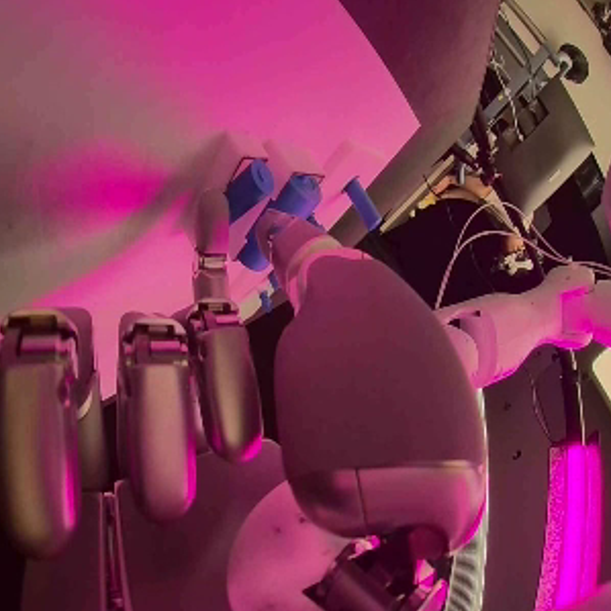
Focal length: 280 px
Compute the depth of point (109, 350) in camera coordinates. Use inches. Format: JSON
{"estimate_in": 7.3}
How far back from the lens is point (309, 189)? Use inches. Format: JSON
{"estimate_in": 5.9}
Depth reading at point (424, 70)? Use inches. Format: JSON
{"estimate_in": 7.6}
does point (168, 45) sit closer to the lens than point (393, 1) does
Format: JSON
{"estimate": true}
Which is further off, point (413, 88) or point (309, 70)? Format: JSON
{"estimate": "point (413, 88)"}
